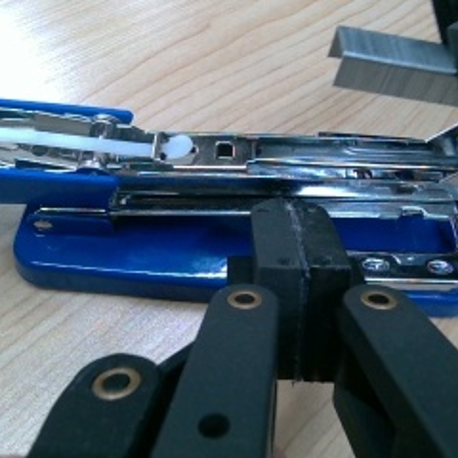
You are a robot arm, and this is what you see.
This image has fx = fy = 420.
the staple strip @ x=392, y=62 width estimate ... 1.3cm
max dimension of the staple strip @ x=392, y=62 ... 2.7cm
